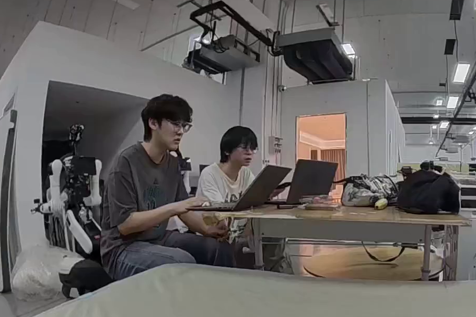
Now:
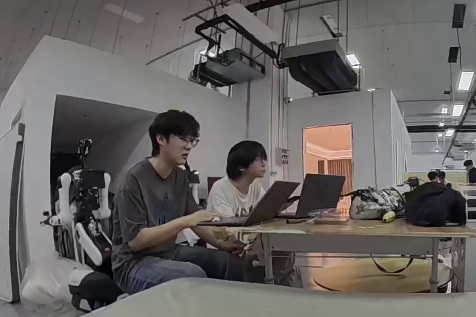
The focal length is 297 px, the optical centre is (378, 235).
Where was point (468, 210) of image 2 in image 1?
[461, 198]
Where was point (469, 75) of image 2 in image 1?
[466, 67]
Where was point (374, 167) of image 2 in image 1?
[368, 158]
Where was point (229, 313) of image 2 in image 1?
[216, 298]
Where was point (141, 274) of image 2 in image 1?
[129, 259]
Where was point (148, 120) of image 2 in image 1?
[140, 106]
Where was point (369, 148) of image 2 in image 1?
[363, 138]
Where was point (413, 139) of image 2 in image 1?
[407, 131]
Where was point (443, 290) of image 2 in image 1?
[435, 279]
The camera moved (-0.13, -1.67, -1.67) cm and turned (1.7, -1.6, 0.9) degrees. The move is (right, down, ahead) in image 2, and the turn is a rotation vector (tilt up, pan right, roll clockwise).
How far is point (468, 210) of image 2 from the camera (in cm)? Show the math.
Same point in image 1: (461, 198)
Lens distortion: small
Without the rotation = (461, 198) rotated by (-1.7, 1.6, -0.9) degrees = (469, 205)
Disparity in y = 205 - 210 = -5 px, too small to triangulate
Depth by eye ≈ 118.3 cm
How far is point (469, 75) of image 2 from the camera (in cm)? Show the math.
Same point in image 1: (466, 67)
Lens distortion: too large to triangulate
Depth by eye ≈ 603.3 cm
